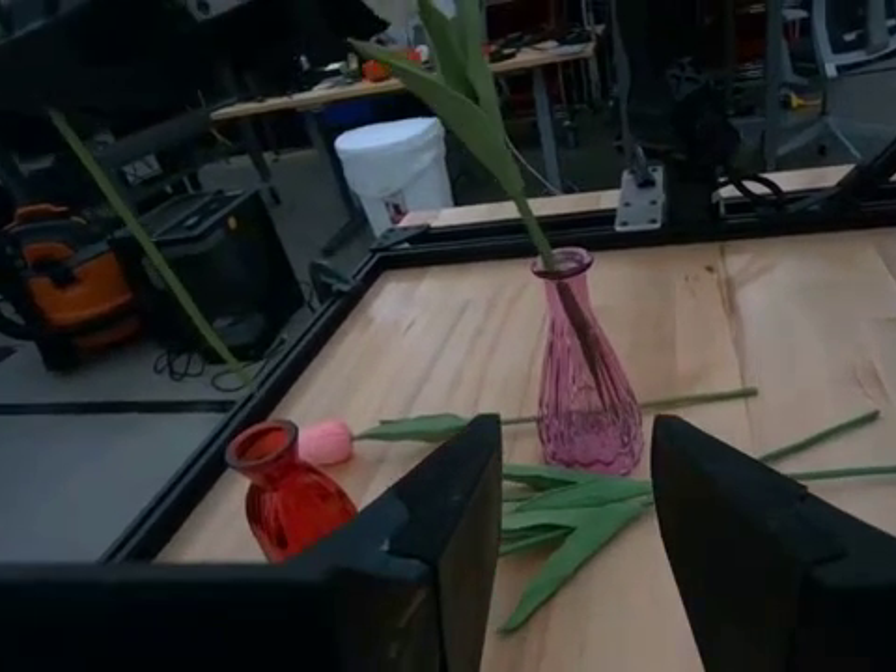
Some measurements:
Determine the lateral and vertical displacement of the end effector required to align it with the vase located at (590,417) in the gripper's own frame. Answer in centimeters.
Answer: Right: 2.5 cm, then down: 11.2 cm.
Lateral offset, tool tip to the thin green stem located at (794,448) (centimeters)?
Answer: Right: 15.5 cm.
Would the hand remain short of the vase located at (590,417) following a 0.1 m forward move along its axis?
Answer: Yes.
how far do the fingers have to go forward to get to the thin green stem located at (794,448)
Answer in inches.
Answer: Around 9.3 in.
